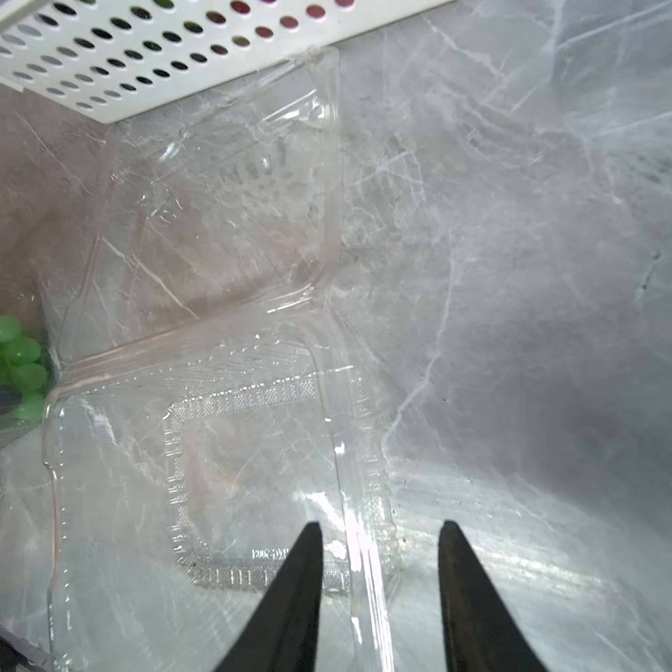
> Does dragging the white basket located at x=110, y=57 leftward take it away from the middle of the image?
yes
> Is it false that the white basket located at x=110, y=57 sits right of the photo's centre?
yes
